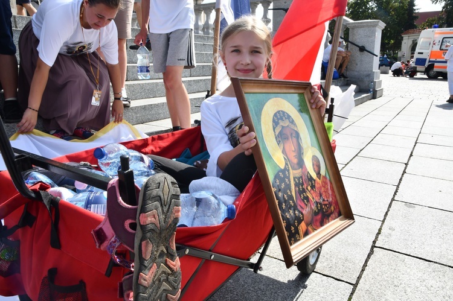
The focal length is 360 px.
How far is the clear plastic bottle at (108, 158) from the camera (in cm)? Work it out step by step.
Opposite edges: (93, 152), (127, 152)
True size ≈ 19.9 cm
Apparent size = 127 − 93 = 34 px
Depth = focal length × true size / apparent size = 360 × 19.9 / 34 = 210.7 cm
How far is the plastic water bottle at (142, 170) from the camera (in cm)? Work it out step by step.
Opposite edges: (132, 171), (154, 171)
True size ≈ 12.0 cm
Apparent size = 154 − 132 = 22 px
Depth = focal length × true size / apparent size = 360 × 12.0 / 22 = 196.4 cm
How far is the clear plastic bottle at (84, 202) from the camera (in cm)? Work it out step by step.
Opposite edges: (66, 200), (106, 203)
True size ≈ 16.2 cm
Apparent size = √((106 − 66)² + (203 − 200)²) = 40 px
Depth = focal length × true size / apparent size = 360 × 16.2 / 40 = 145.8 cm
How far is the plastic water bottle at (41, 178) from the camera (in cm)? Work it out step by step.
Opposite edges: (25, 182), (57, 185)
True size ≈ 14.8 cm
Apparent size = √((57 − 25)² + (185 − 182)²) = 32 px
Depth = focal length × true size / apparent size = 360 × 14.8 / 32 = 166.5 cm
